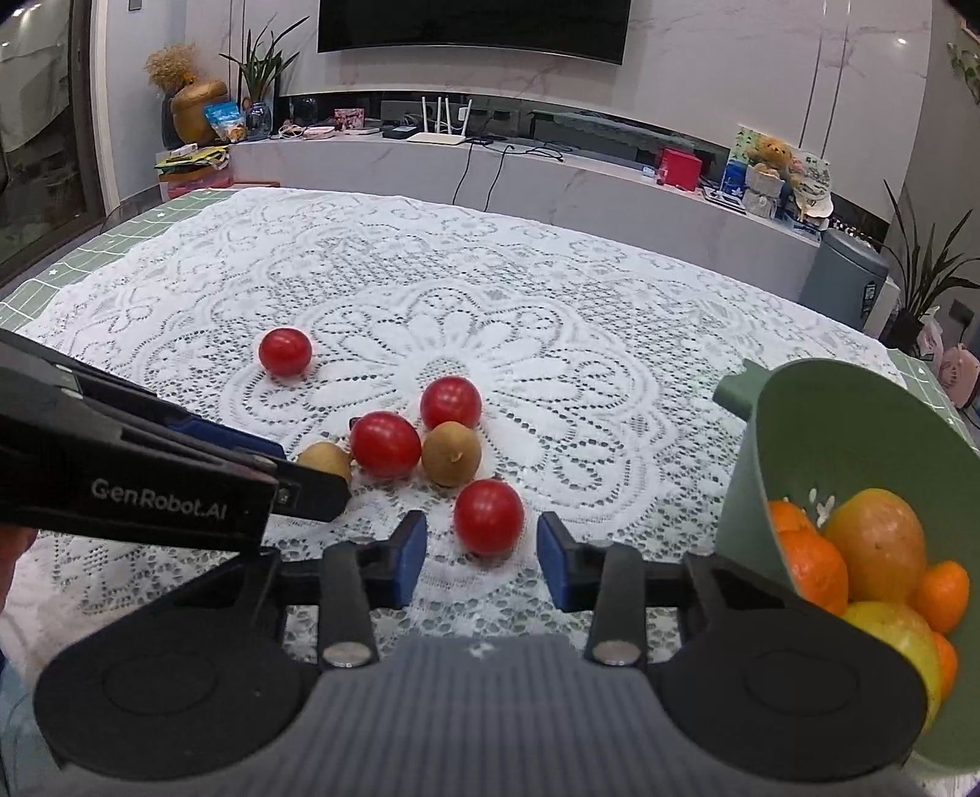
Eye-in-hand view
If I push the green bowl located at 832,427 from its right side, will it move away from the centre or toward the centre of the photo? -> Toward the centre
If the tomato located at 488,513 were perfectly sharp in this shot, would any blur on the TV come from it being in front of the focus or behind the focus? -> Behind the focus
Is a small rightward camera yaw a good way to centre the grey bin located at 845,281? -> Yes
